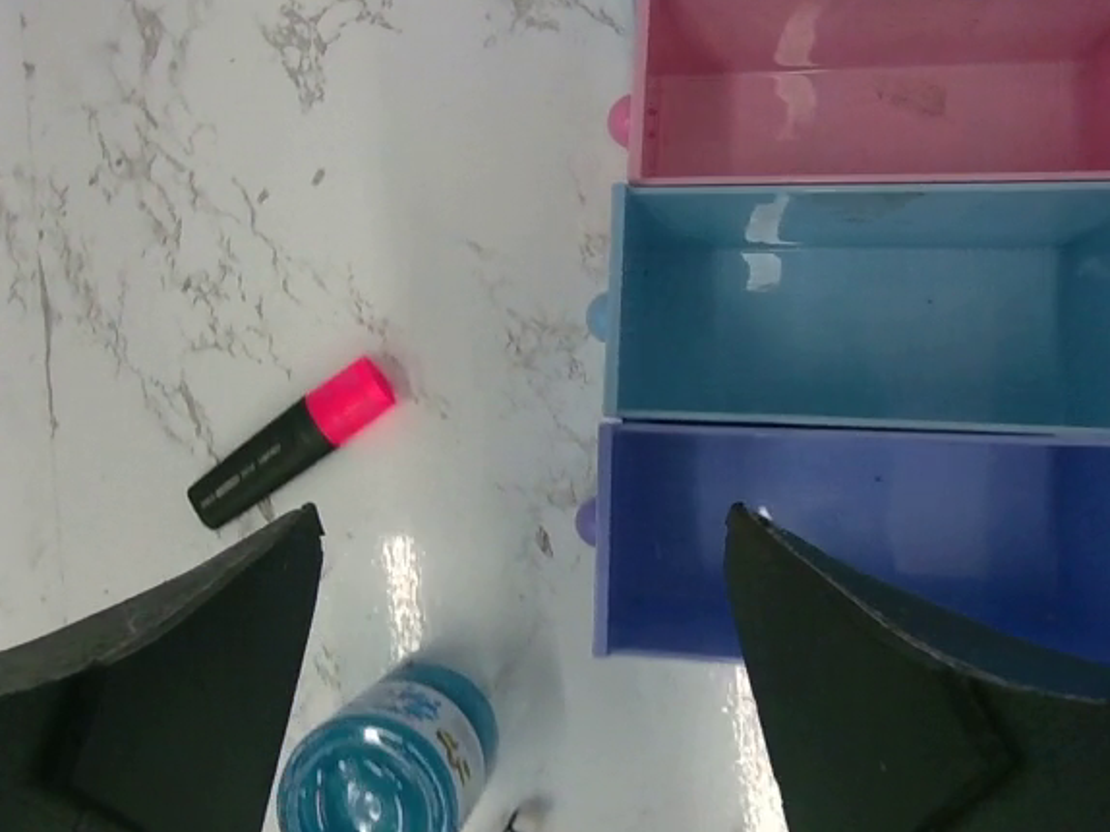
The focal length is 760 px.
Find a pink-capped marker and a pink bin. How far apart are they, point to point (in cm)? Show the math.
Pink-capped marker: at (354, 395), depth: about 31.7 cm
Pink bin: at (789, 66), depth: about 30.0 cm
Difference in the image plane: about 22.0 cm
Depth difference = 31.7 - 30.0 = 1.7 cm
Straight-line distance = sqrt(difference in the image plane^2 + depth difference^2) = sqrt(22.0^2 + 1.7^2) = 22.1 cm
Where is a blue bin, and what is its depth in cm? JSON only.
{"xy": [902, 304], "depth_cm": 29.2}
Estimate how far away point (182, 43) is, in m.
0.358
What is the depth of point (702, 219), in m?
0.264
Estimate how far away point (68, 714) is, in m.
0.067
